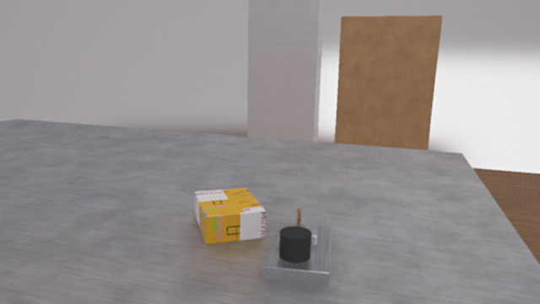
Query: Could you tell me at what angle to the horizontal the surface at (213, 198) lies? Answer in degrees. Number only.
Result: 0
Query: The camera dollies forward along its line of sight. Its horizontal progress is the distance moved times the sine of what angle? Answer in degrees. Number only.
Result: 77
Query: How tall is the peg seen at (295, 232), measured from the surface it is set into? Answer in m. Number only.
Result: 0.025
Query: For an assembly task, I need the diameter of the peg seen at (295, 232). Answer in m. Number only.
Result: 0.032
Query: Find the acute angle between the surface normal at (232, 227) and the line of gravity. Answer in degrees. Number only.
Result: 90
